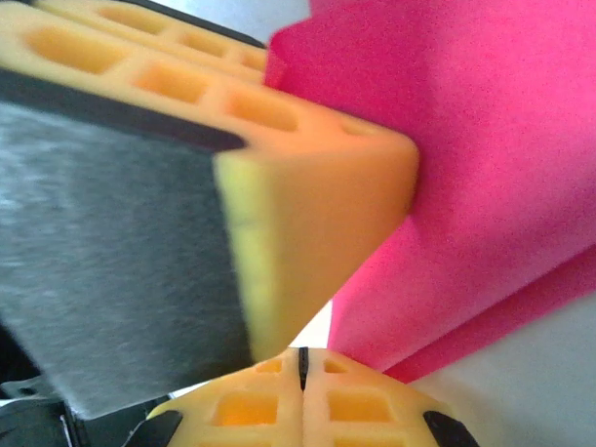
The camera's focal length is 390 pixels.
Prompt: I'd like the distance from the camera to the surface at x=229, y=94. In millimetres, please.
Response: 51

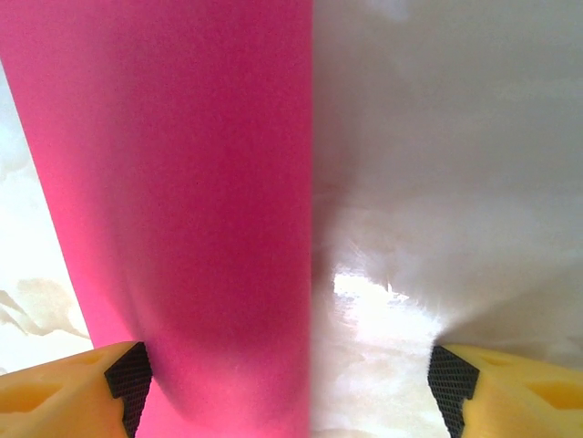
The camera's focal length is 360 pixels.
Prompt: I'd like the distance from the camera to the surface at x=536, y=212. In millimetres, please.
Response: 70

